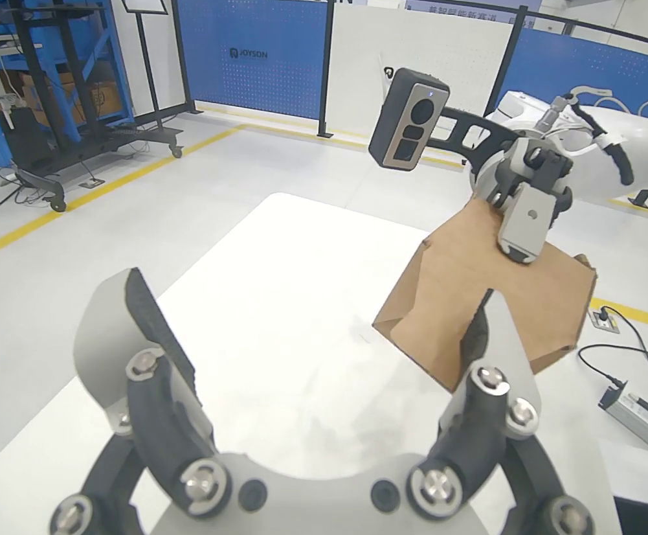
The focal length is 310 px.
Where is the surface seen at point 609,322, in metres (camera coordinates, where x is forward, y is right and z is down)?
(1.385, 1.348, 0.258)

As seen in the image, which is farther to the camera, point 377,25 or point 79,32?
point 377,25

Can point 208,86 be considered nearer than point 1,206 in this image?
No

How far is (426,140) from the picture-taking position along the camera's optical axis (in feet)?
0.792

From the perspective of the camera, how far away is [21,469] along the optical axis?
9.91 inches

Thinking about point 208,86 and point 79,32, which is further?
point 208,86

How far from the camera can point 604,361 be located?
120.3 cm

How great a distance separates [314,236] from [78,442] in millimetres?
455

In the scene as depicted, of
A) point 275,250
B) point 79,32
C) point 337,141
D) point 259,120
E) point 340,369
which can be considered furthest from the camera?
point 259,120

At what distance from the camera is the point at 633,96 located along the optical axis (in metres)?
2.128

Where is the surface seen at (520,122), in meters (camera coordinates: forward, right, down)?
(0.283, 0.183, -0.135)

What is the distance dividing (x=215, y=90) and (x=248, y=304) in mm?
3540

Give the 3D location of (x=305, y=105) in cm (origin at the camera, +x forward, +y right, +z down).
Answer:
(305.6, -18.4, -158.2)

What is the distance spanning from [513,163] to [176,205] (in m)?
1.952

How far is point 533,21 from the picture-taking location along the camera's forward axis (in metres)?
2.229

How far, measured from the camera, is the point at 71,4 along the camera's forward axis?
1573 mm

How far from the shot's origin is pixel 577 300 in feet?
0.488

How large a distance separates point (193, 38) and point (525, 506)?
3.952 meters

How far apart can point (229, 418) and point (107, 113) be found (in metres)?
3.100

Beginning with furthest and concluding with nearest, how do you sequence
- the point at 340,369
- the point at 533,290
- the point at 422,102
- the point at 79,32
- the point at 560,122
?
the point at 79,32
the point at 340,369
the point at 560,122
the point at 422,102
the point at 533,290

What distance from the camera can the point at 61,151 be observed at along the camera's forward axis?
6.276 feet

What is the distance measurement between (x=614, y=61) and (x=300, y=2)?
243.9 cm

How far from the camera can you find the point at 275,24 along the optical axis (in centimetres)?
271.6
